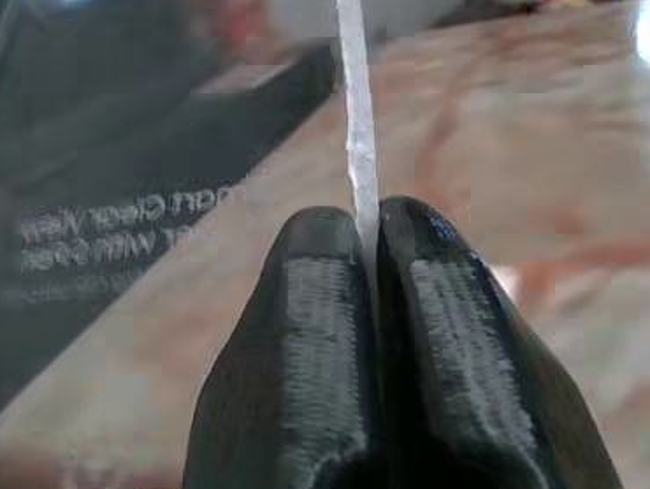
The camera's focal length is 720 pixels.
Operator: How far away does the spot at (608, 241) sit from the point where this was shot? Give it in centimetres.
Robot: 36
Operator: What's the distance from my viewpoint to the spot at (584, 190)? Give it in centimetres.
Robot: 42
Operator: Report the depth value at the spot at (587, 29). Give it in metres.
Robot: 0.93
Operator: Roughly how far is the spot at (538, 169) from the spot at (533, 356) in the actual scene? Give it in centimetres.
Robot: 43
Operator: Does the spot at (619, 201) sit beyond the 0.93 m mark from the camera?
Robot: No
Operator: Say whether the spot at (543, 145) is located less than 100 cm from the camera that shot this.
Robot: Yes
